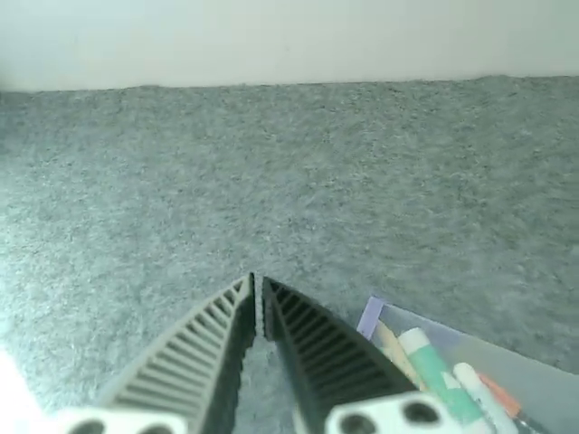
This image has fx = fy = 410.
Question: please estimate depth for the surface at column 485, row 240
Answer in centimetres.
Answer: 34.0 centimetres

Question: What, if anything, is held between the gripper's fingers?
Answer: The gripper does not appear to be holding anything between its fingers.

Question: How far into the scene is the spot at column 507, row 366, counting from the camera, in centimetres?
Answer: 27.0 centimetres

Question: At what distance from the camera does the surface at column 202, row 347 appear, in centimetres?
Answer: 9.6 centimetres

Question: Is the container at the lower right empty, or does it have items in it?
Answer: The container has several stick-shaped items in it.

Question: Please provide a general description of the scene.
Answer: A dark, ribbed two-fingered gripper extends over a grey, carpet-like surface bordered by a pale area at the top. At the lower right, there is a container with a pale purple edge that holds several stick-shaped items, some of which are white, green and orange. Bright light washes out the lower left corner.

